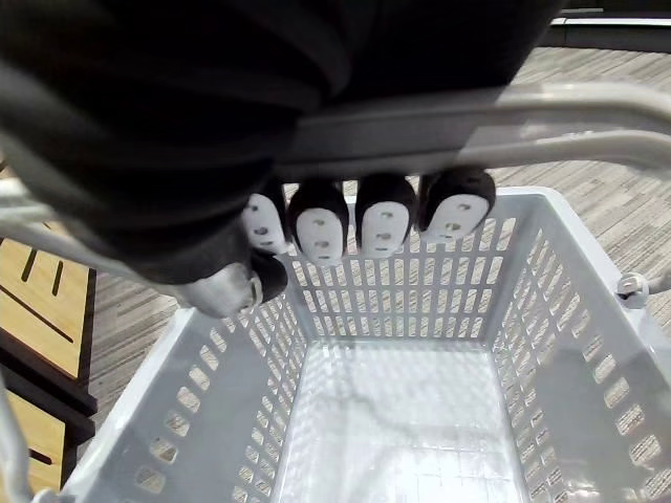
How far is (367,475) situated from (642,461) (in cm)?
23.7

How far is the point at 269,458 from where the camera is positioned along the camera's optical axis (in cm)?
30.1

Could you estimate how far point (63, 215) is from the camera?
0.197ft

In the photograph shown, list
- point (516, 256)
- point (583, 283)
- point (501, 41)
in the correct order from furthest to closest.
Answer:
1. point (516, 256)
2. point (583, 283)
3. point (501, 41)

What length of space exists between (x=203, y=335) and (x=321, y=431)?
0.653 ft

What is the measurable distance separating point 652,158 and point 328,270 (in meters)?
0.273

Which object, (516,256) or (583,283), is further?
(516,256)

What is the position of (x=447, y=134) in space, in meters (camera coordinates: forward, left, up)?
(0.069, -0.026, 0.028)

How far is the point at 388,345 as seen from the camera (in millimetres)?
398

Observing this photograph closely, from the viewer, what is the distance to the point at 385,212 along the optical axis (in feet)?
0.283

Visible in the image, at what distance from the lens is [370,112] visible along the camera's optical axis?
6.7 centimetres

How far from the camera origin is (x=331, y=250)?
0.330 ft

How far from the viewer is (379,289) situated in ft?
1.120

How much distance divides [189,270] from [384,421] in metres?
0.325

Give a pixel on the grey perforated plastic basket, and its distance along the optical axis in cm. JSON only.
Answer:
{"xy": [546, 314], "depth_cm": 23.6}

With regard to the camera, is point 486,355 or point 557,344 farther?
point 486,355

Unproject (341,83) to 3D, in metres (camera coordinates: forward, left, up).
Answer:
(0.061, -0.003, 0.035)

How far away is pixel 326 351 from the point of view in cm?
40.8
